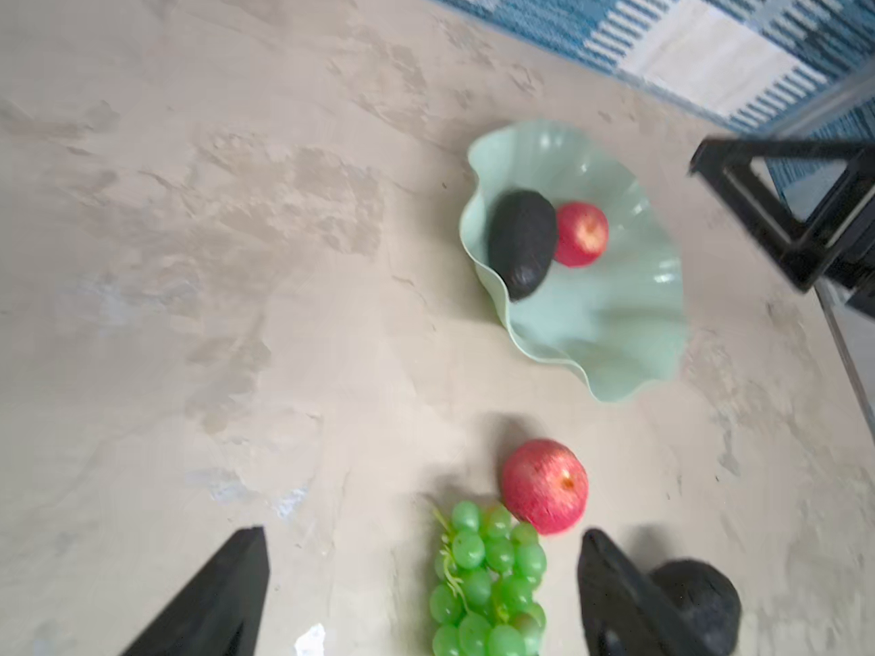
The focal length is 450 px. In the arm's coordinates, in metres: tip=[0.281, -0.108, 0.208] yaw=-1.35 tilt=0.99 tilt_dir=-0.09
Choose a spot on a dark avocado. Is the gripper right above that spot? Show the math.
Dark avocado: pixel (522, 224)
Going straight down, the gripper lands at: (264, 545)
Offset right in the picture ≈ 0.161 m
Offset up in the picture ≈ 0.215 m
Picture right, in the arm's axes = (cos(yaw), sin(yaw)) = (cos(-1.35), sin(-1.35)) = (0.219, -0.976)
Picture up, in the arm's axes = (-sin(yaw), cos(yaw)) = (0.976, 0.219)
Move = offset right × picture right + offset up × picture up = 0.161 × (0.219, -0.976) + 0.215 × (0.976, 0.219) = (0.245, -0.110) m
New position = tip + move = (0.281, -0.108) + (0.245, -0.110) = (0.526, -0.218) m
Distance to move = √(0.245² + (-0.110)²) = 0.269 m
Lined up (within 0.02 m)? 0.269 ≥ 0.02, so no
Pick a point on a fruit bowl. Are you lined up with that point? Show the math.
Fruit bowl: pixel (603, 322)
Going straight down, the gripper lands at: (264, 545)
Offset right in the picture ≈ 0.275 m
Offset up in the picture ≈ 0.169 m
Picture right, in the arm's axes = (cos(yaw), sin(yaw)) = (cos(-1.35), sin(-1.35)) = (0.219, -0.976)
Picture up, in the arm's axes = (-sin(yaw), cos(yaw)) = (0.976, 0.219)
Move = offset right × picture right + offset up × picture up = 0.275 × (0.219, -0.976) + 0.169 × (0.976, 0.219) = (0.225, -0.231) m
New position = tip + move = (0.281, -0.108) + (0.225, -0.231) = (0.506, -0.339) m
Distance to move = √(0.225² + (-0.231)²) = 0.322 m
Lined up (within 0.02 m)? 0.322 ≥ 0.02, so no
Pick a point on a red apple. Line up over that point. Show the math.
Red apple: pixel (581, 221)
Going straight down, the gripper lands at: (264, 545)
Offset right in the picture ≈ 0.226 m
Offset up in the picture ≈ 0.235 m
Picture right, in the arm's axes = (cos(yaw), sin(yaw)) = (cos(-1.35), sin(-1.35)) = (0.219, -0.976)
Picture up, in the arm's axes = (-sin(yaw), cos(yaw)) = (0.976, 0.219)
Move = offset right × picture right + offset up × picture up = 0.226 × (0.219, -0.976) + 0.235 × (0.976, 0.219) = (0.279, -0.169) m
New position = tip + move = (0.281, -0.108) + (0.279, -0.169) = (0.560, -0.277) m
Distance to move = √(0.279² + (-0.169)²) = 0.326 m
Lined up to begin with (within 0.02 m)? 0.326 ≥ 0.02, so no
